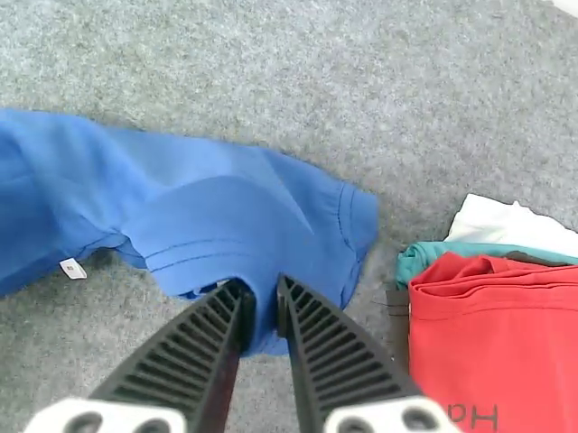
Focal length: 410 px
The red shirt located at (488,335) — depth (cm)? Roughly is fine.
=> ~26 centimeters
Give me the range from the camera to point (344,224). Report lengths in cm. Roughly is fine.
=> ~28 centimeters
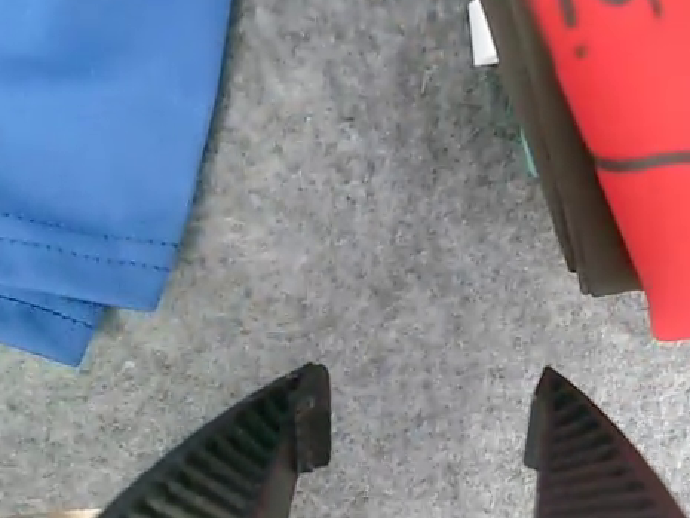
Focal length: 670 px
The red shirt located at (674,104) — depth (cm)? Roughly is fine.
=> ~11 centimeters
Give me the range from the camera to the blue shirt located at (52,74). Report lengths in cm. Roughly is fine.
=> ~16 centimeters
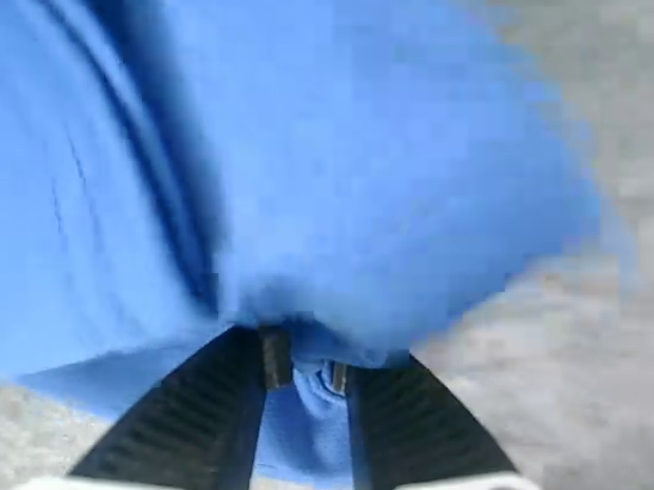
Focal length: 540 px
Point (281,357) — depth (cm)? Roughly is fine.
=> ~12 centimeters
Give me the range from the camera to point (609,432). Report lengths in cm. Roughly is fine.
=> ~17 centimeters
